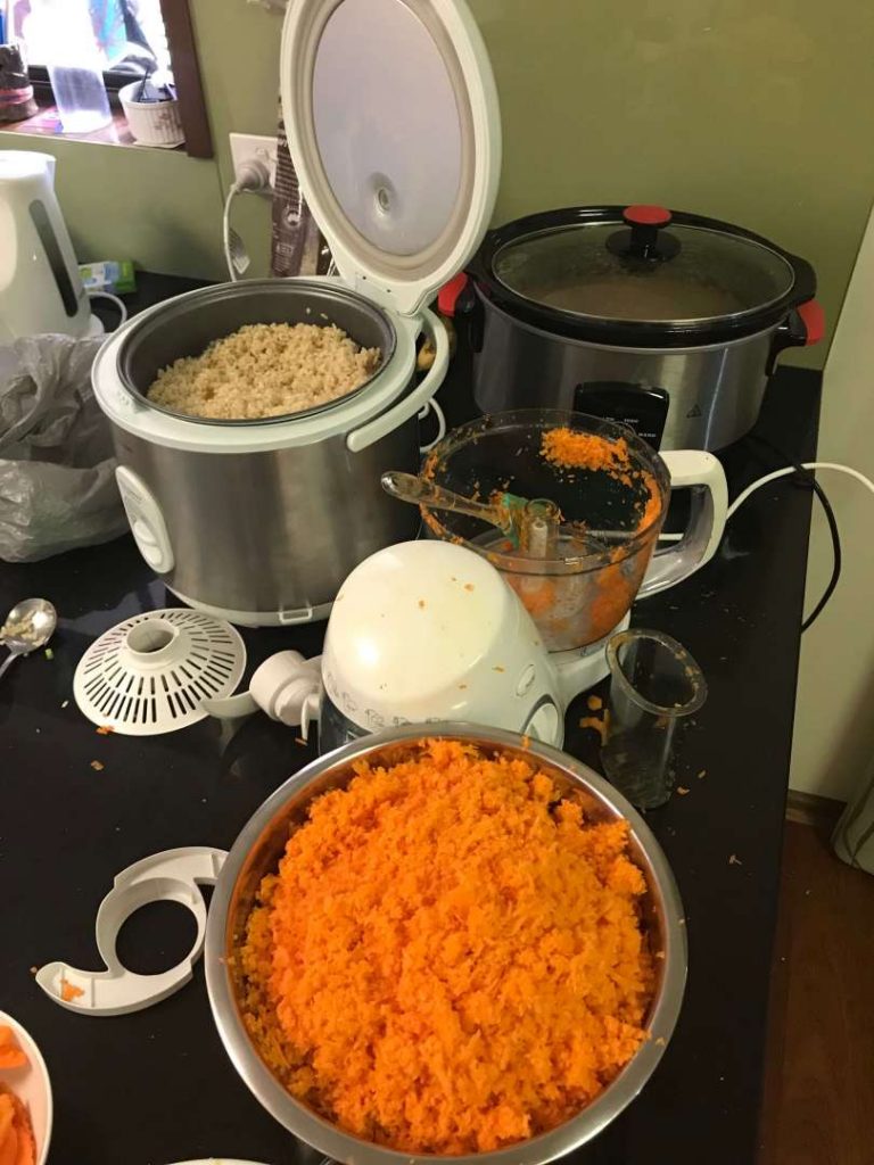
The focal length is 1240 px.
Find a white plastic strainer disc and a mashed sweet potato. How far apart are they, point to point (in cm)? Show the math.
White plastic strainer disc: at (158, 671), depth ~ 98.6 cm
Mashed sweet potato: at (447, 953), depth ~ 72.5 cm
Difference in the image plane ~ 27.0 cm
Depth difference = 98.6 - 72.5 = 26.1 cm
Straight-line distance = sqrt(difference in the image plane**2 + depth difference**2) = sqrt(27.0**2 + 26.1**2) = 37.6 cm
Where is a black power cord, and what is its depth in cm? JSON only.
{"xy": [830, 520], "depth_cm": 115.4}
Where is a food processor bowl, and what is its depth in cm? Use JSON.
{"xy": [583, 497], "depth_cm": 104.6}
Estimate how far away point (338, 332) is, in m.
1.08
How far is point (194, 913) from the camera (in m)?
0.87
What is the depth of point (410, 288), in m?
1.03
